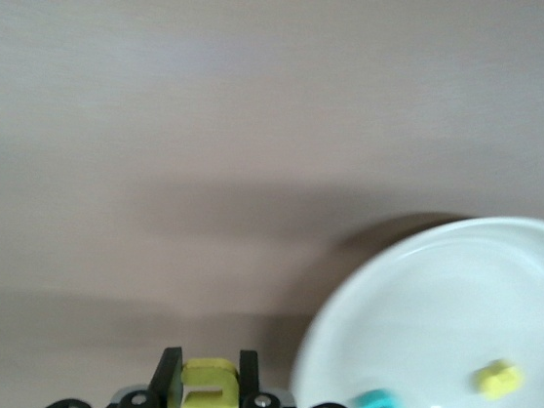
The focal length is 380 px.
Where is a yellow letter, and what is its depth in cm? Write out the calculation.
Location: (498, 378)
Edges: (477, 391), (519, 368)
Apparent size = sqrt((519 - 477)^2 + (391 - 368)^2) = 48 px
Actual size: about 2.9 cm
Distance from the camera = focal length * actual size / apparent size = 380 * 2.9 / 48 = 23.0 cm
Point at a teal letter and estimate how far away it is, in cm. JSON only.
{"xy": [373, 405], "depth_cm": 23.3}
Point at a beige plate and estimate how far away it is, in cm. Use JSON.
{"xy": [430, 293], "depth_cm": 22.1}
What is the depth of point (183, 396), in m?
0.170
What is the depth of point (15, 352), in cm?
22.1
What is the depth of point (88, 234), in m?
0.206
